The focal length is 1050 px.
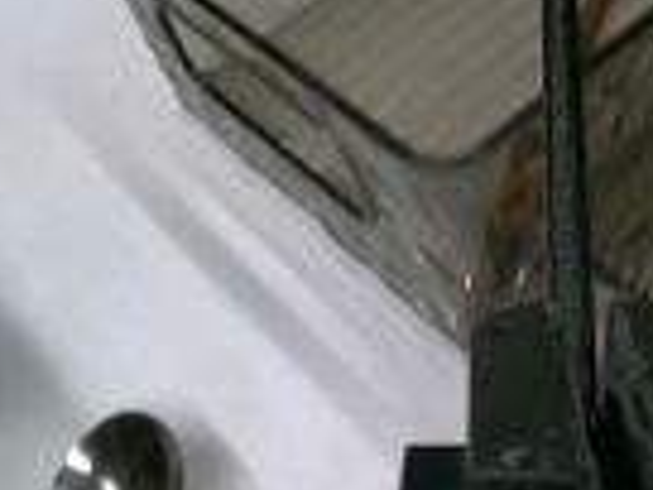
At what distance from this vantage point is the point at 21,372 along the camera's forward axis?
0.291 m

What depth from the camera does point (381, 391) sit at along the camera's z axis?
0.257 metres

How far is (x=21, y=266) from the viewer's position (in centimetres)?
31.5

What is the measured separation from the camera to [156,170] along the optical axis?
325 mm

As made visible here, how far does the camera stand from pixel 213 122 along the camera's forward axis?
0.314 m

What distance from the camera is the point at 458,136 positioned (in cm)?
29.9

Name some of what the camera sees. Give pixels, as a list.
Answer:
- thin black chopstick [564,93]

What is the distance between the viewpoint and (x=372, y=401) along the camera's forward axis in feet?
0.838

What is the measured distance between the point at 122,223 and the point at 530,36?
13.3cm

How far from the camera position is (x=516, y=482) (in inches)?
2.81

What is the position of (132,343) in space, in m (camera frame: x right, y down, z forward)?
(-0.051, 0.027, 0.287)

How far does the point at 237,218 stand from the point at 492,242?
0.110 m

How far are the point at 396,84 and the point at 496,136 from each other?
12.9cm

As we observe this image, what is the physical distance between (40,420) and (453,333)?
110 mm

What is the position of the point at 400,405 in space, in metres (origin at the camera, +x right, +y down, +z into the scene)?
(0.019, 0.039, 0.253)
